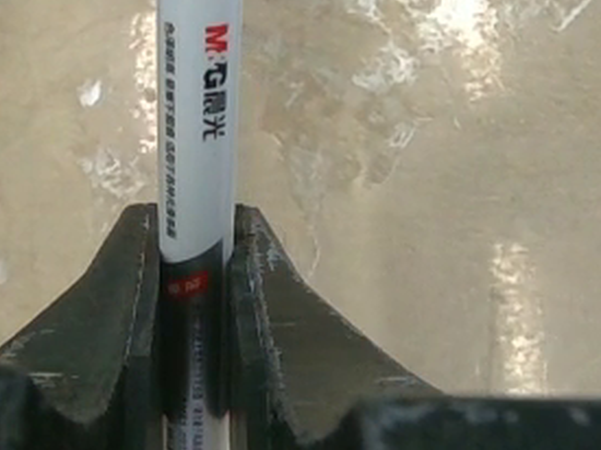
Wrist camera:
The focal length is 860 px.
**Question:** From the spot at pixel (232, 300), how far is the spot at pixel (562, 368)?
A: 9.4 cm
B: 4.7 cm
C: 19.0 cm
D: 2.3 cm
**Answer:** C: 19.0 cm

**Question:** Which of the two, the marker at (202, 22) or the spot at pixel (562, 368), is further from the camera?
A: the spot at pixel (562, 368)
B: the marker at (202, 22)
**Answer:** A: the spot at pixel (562, 368)

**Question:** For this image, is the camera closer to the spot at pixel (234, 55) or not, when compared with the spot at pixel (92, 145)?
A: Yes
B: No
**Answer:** A: Yes

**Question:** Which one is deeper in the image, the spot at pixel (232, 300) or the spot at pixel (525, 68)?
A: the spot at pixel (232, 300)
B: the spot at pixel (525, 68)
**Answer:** B: the spot at pixel (525, 68)

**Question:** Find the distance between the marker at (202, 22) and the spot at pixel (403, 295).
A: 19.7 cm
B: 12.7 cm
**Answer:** A: 19.7 cm

